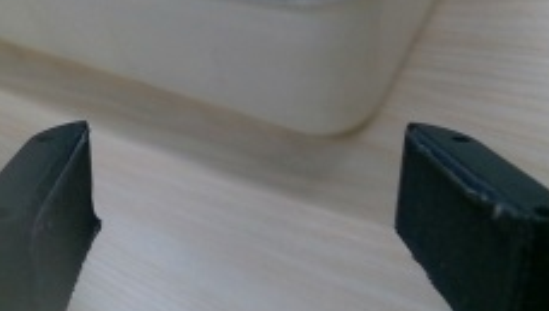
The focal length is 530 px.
At what distance from the camera does pixel x=213, y=8 appear? Report lengths in m. No need to be exact. Format: JSON
=> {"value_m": 0.18}
Compute the depth of pixel x=352, y=54 in camera coordinates. Report lengths in m. No need to be exact. Format: JSON
=> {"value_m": 0.19}
how far between pixel x=302, y=162 and pixel x=213, y=8
Report lengths in m. No need to be exact. Format: JSON
=> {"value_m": 0.07}
How far off is pixel x=1, y=285 from whoever took this picture? Report lengths in m. No need to be exact. Format: JSON
=> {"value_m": 0.07}
how far away is pixel x=1, y=285 from pixel x=184, y=167
Report lengths in m. No need to be exact. Format: JSON
=> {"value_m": 0.16}
how far away is pixel x=321, y=174 from the camera in this shot
Report lengths in m. No need to be exact. Format: JSON
=> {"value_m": 0.21}
Could you estimate how far pixel x=302, y=162 is from the camera? Report lengths in m. No need to be exact. Format: JSON
=> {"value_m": 0.22}
